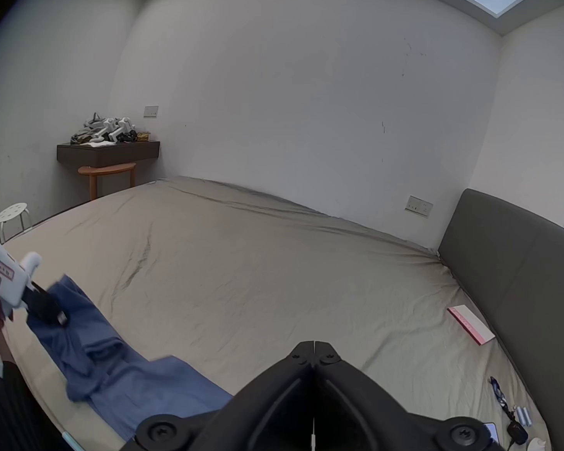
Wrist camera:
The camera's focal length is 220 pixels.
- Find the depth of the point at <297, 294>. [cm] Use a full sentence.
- The camera is separated from the point at <297, 294> by 61.2 centimetres.
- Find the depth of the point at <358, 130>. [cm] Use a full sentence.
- The camera is separated from the point at <358, 130> by 121.1 centimetres.
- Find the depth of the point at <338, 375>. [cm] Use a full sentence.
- The camera is separated from the point at <338, 375> by 6.8 centimetres.
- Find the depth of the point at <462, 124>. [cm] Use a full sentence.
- The camera is separated from the point at <462, 124> by 98.3 centimetres.
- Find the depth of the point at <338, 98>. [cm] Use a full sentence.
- The camera is separated from the point at <338, 98> by 118.4 centimetres.
